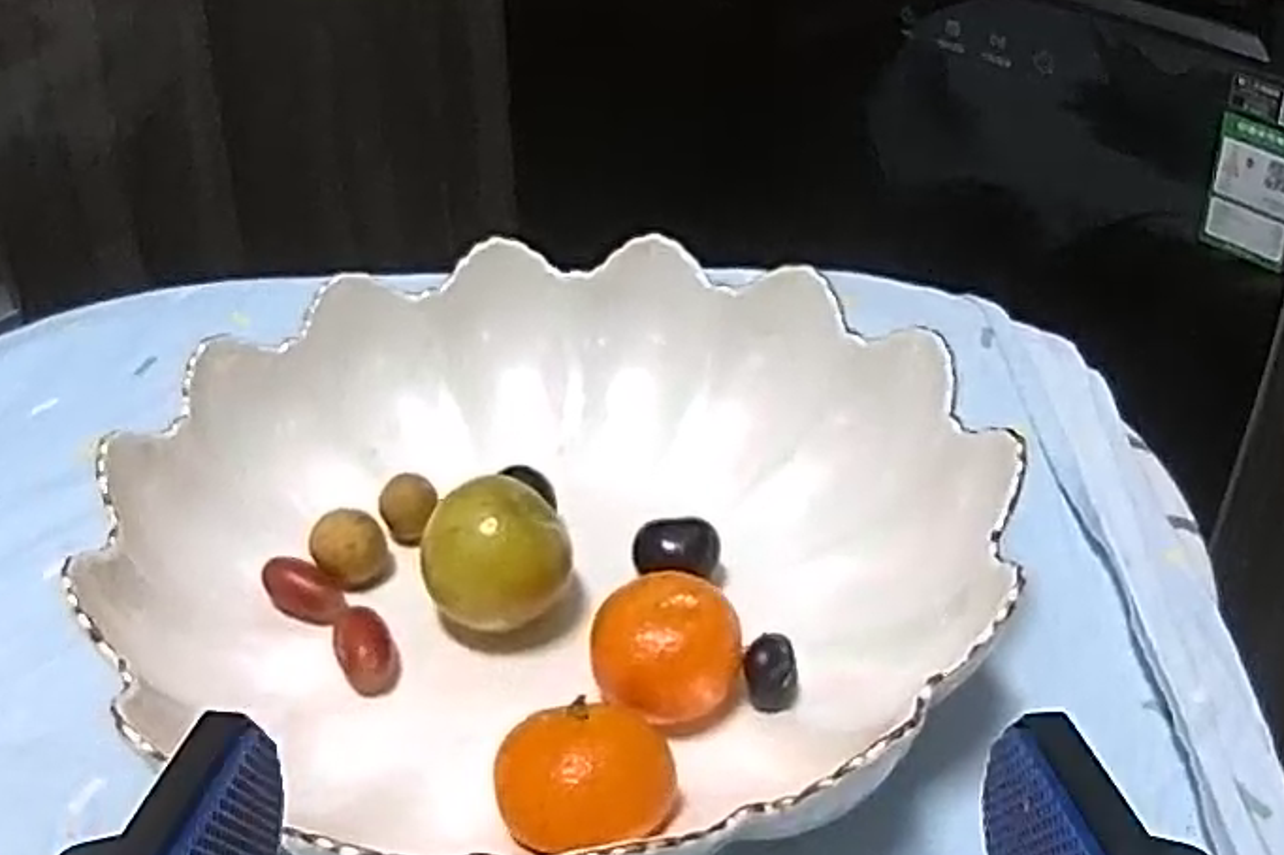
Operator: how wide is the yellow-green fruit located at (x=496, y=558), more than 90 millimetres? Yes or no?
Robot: No.
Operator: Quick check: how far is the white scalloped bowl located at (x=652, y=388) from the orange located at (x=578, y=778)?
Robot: 193 millimetres
